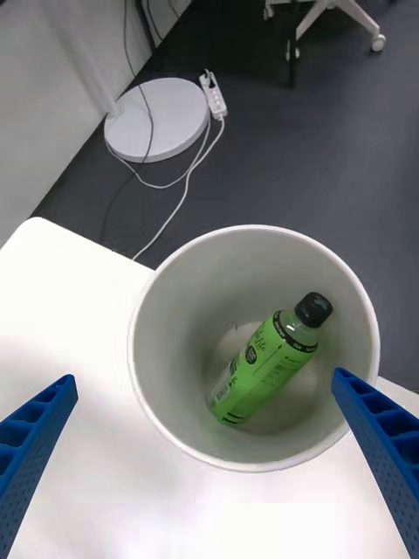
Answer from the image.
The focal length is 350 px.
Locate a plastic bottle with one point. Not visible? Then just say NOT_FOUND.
x=266, y=362
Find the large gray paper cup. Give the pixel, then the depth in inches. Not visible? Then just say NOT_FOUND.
x=166, y=297, 14 in
